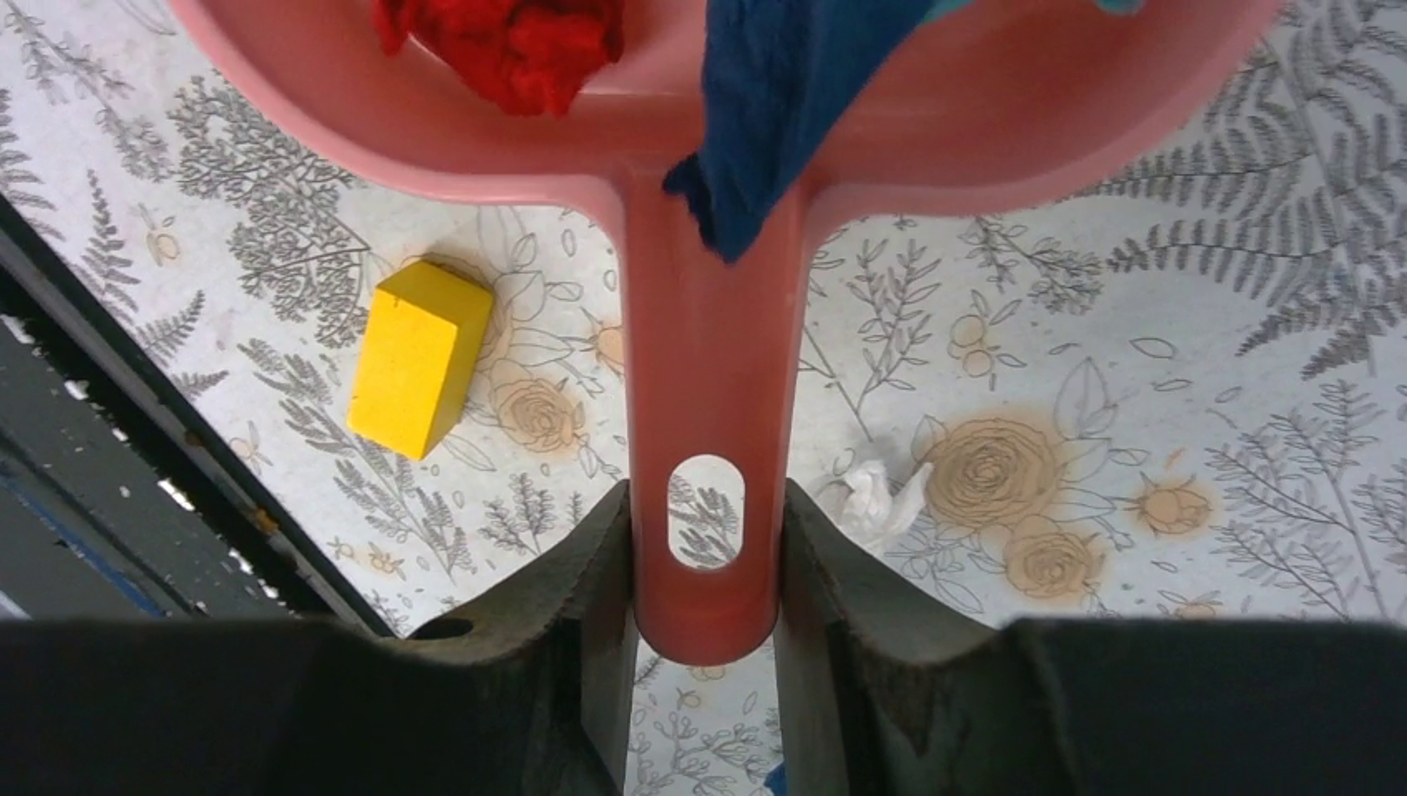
**If the camera focused exactly on the yellow brick located at [432, 307], would the pink dustpan located at [1032, 90] be blurred because it lies in front of the focus or behind the focus?**
in front of the focus

**Horizontally speaking, is the yellow brick located at [432, 307] between the pink dustpan located at [1032, 90] and the right edge of the image?**
no

**If the image were flipped left-to-right, on which side of the pink dustpan located at [1032, 90] would the yellow brick located at [432, 307] be, right or left?**
right

